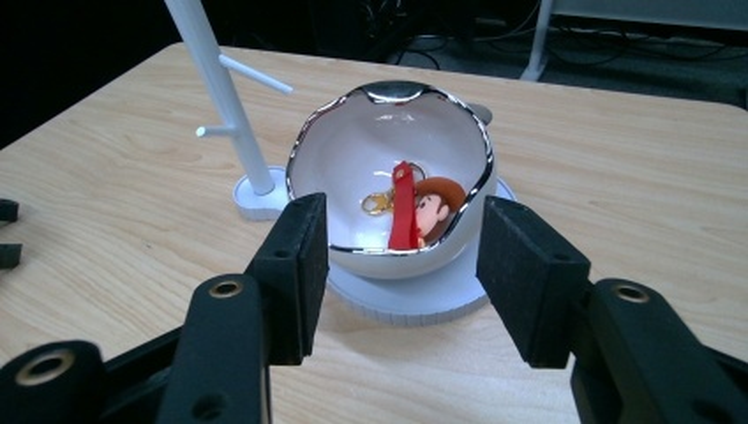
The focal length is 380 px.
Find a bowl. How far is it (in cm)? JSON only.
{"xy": [397, 124], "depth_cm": 29.5}
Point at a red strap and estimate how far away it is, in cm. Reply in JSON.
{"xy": [403, 234], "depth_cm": 24.9}
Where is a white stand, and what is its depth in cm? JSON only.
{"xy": [260, 195], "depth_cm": 34.7}
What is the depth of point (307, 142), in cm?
26.4
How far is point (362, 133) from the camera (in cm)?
29.9
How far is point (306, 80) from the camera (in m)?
0.507
